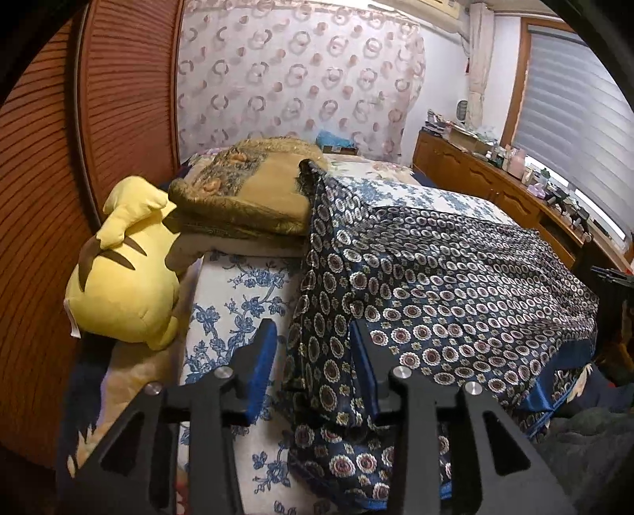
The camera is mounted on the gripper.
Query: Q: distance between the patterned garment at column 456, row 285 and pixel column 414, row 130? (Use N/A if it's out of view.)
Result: roughly 238.5 cm
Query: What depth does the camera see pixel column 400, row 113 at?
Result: roughly 183.9 cm
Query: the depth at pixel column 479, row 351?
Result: roughly 17.3 cm
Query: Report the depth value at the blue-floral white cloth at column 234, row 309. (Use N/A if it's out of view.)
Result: roughly 19.2 cm
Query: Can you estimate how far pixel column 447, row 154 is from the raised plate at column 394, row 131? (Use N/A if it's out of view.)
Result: N/A
